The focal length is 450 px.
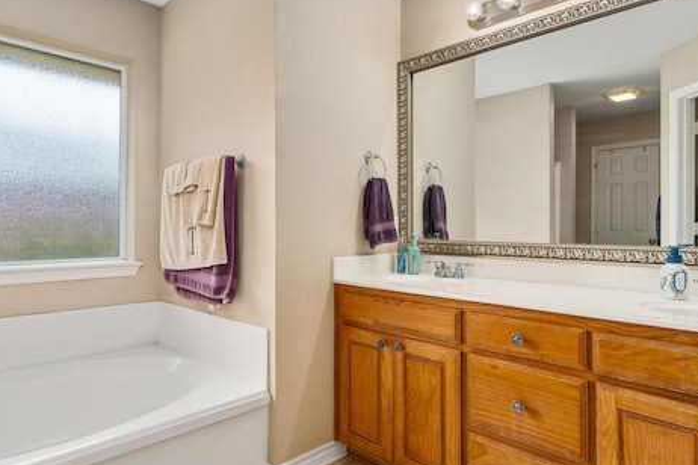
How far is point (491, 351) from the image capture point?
1.64 metres

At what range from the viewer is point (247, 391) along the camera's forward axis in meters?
1.87

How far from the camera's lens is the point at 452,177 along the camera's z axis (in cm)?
236

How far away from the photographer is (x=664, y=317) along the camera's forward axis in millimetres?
1310

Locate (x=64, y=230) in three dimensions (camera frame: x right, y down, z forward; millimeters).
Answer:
(-1562, -12, 2332)

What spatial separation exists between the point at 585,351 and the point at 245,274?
1349 mm

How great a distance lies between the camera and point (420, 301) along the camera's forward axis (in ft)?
6.01

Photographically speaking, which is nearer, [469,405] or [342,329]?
[469,405]

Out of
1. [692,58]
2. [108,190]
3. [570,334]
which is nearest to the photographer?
[570,334]

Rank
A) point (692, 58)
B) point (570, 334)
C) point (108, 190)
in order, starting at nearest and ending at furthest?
point (570, 334)
point (692, 58)
point (108, 190)

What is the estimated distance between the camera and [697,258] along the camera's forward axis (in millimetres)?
1682

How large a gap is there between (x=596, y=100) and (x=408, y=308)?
1128 millimetres

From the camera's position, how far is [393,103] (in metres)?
2.46

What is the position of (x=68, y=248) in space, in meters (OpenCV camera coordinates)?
(-1.54, 0.09, 2.34)

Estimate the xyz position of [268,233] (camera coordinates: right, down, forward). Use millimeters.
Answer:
(-359, 4, 1935)

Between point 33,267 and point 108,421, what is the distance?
86 cm

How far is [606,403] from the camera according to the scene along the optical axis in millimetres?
1398

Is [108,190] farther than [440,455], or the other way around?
[108,190]

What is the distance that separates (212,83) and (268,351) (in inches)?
53.2

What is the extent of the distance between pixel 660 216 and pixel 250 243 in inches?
63.9

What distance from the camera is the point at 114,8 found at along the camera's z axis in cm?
245

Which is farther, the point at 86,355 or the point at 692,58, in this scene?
the point at 86,355

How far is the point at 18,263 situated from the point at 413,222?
6.73 feet
